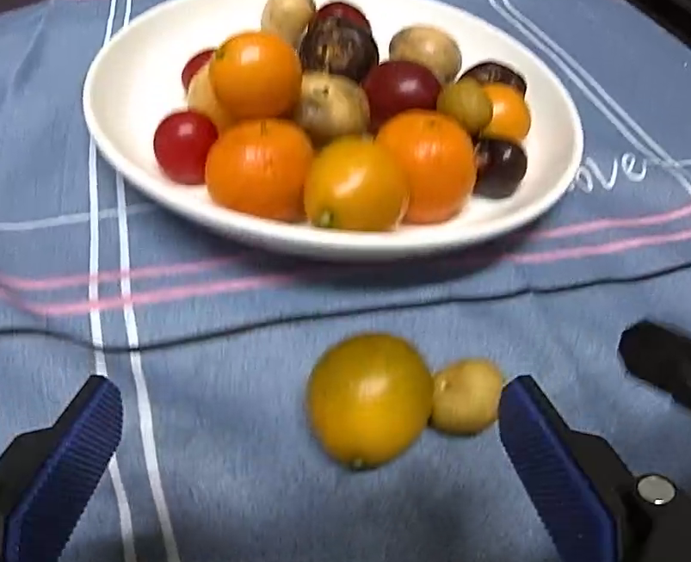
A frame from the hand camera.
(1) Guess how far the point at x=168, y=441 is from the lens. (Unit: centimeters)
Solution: 15.4 centimeters
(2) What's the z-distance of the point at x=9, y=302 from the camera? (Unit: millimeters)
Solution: 168 millimeters
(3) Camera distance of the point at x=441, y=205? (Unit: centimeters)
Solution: 20.7 centimeters
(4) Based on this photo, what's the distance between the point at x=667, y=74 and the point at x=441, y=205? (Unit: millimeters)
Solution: 305 millimeters
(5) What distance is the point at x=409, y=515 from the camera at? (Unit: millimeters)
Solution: 153 millimeters
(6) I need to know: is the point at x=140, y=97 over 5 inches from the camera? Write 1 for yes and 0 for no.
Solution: 1
